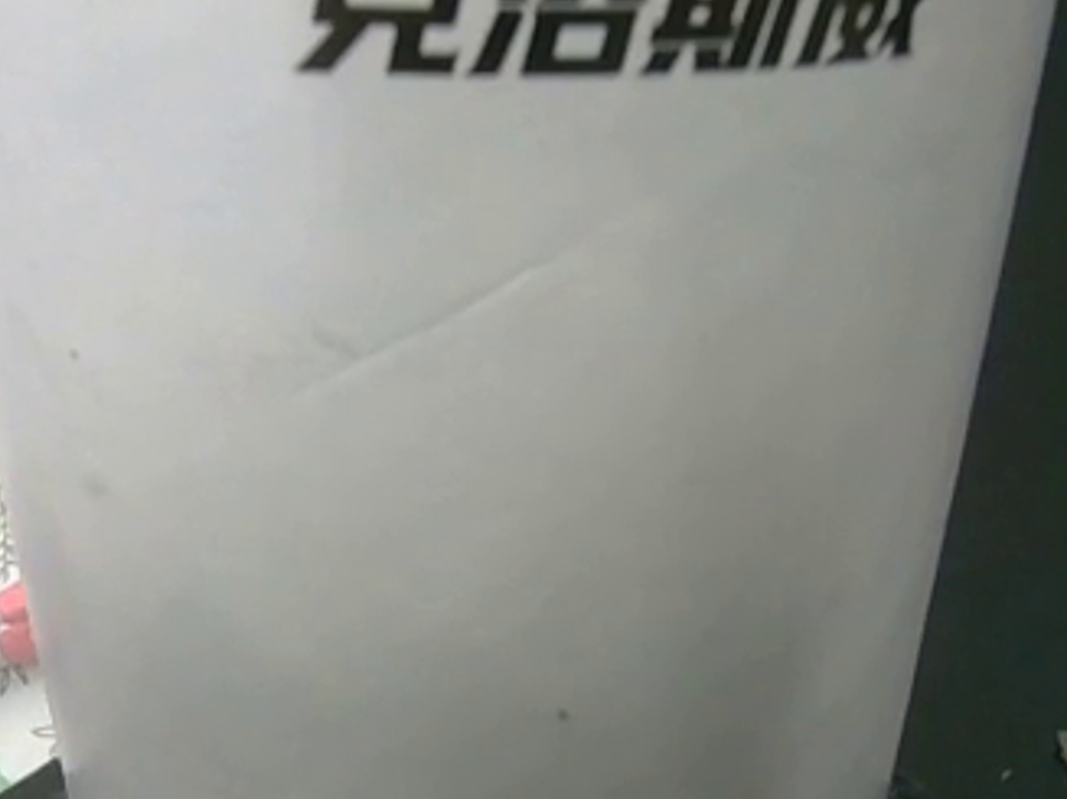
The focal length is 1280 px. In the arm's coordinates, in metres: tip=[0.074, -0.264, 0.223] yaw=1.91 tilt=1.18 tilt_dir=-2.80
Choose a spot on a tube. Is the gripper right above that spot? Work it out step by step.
Tube: pixel (481, 190)
Where the gripper would land: (484, 734)
Gap right in the image ≈ 0.003 m
Gap up in the image ≈ 0.003 m
Image right, in the arm's axes = (cos(yaw), sin(yaw)) = (cos(1.91), sin(1.91)) = (-0.333, 0.943)
Image up, in the arm's axes = (-sin(yaw), cos(yaw)) = (-0.943, -0.333)
Move = gap right · image right + gap up · image up = 0.003 · (-0.333, 0.943) + 0.003 · (-0.943, -0.333) = (-0.004, 0.002) m
Target = tip + move = (0.074, -0.264) + (-0.004, 0.002) = (0.070, -0.262) m
Length of the move = √((-0.004)² + 0.002²) = 0.004 m
Lined up (within 0.02 m)? 0.004 < 0.02, so yes
